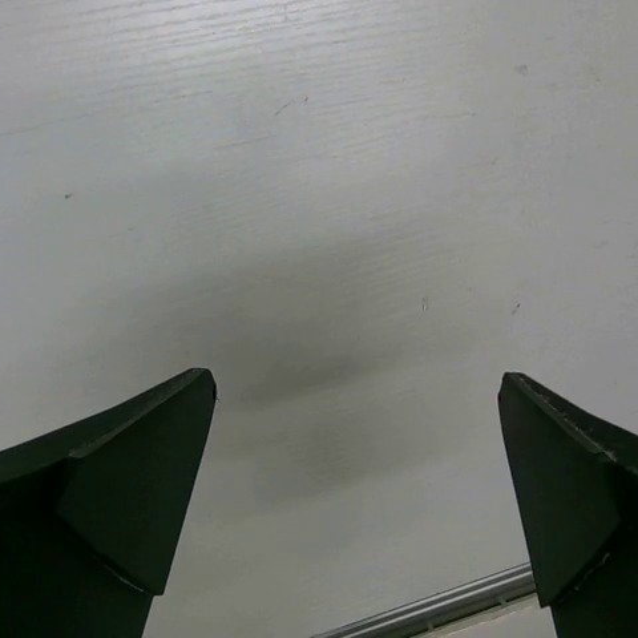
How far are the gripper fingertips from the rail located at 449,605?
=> About 267 mm.
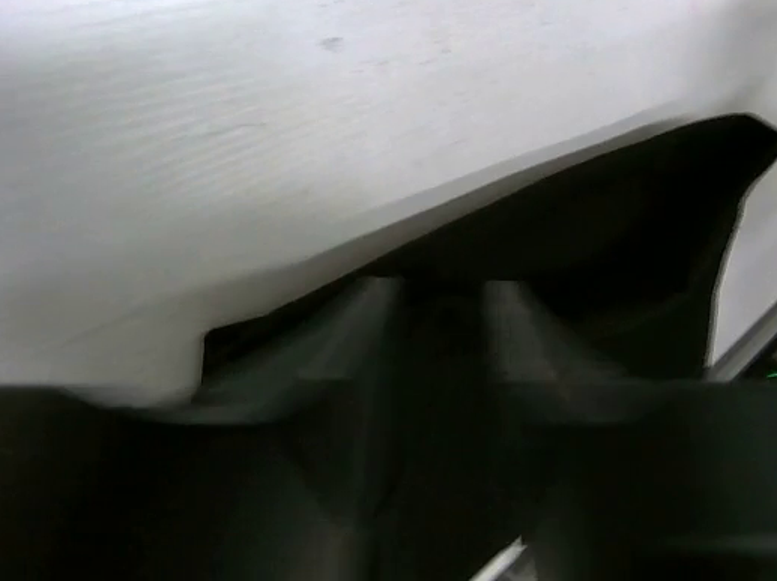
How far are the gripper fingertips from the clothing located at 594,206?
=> About 125 mm.
